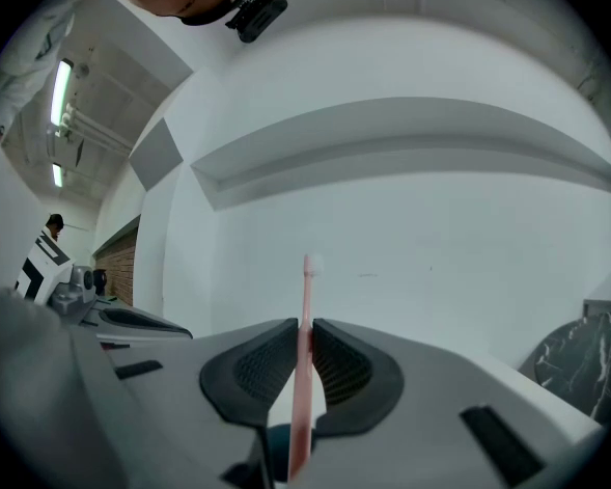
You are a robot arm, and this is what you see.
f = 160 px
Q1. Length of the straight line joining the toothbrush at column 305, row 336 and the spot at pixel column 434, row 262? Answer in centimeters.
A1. 41.4 centimeters.

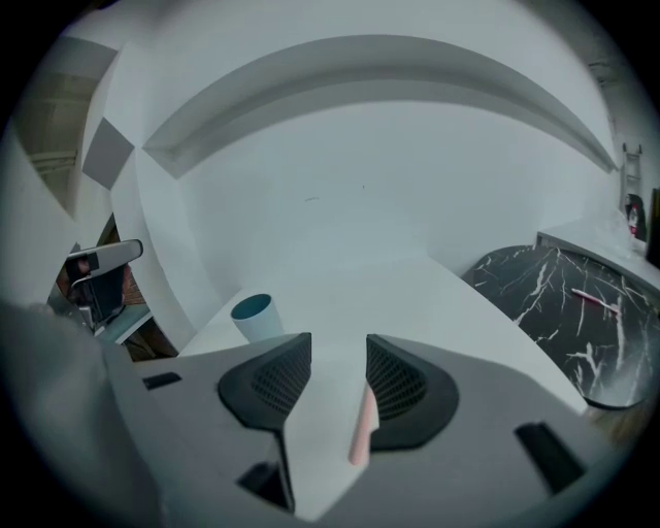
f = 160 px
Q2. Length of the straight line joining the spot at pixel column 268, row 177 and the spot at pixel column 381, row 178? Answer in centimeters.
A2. 37.3 centimeters.

